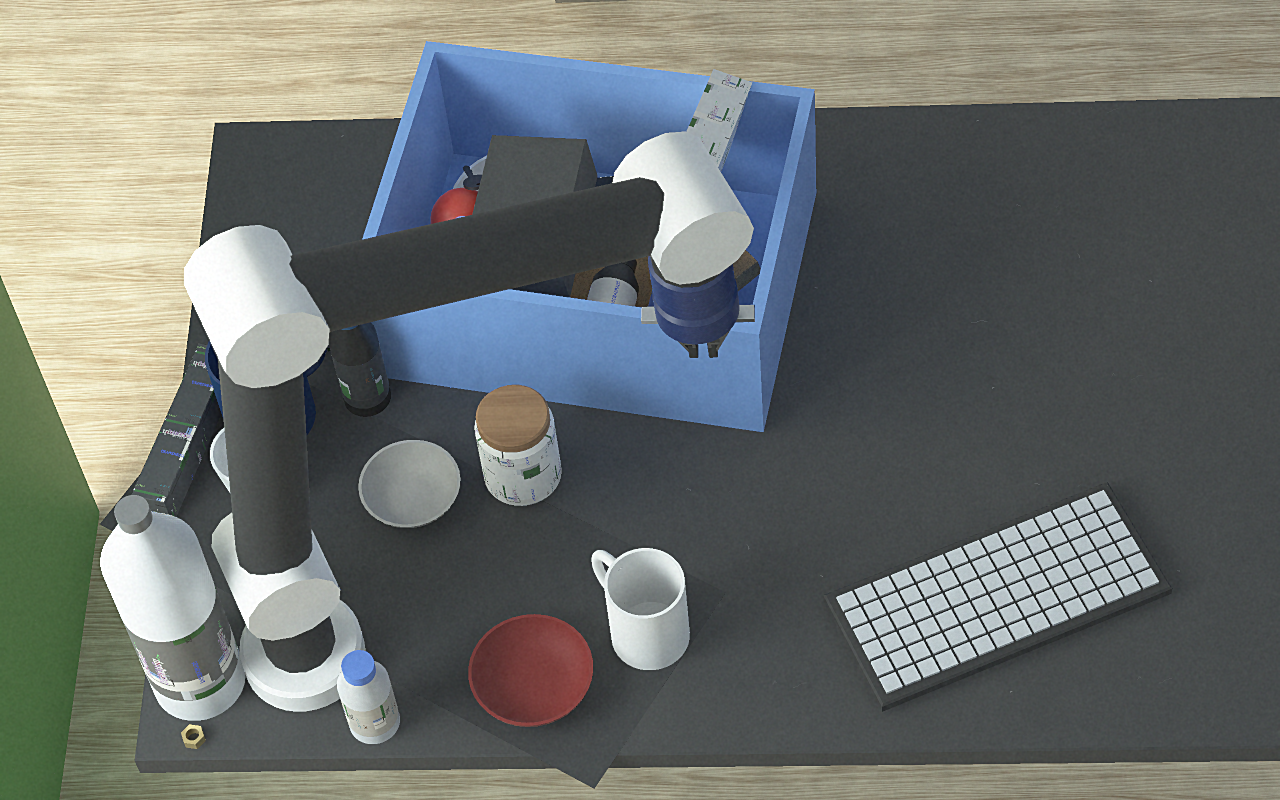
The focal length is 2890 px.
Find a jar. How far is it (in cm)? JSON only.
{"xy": [517, 445], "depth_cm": 273.3}
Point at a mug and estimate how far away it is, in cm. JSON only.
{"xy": [645, 606], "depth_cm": 275.0}
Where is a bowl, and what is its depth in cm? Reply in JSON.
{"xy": [530, 670], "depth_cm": 271.9}
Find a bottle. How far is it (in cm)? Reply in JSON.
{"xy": [172, 611], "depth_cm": 254.8}
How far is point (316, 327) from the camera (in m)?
2.271
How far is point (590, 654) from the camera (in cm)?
269.6
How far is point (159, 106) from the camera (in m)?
4.203
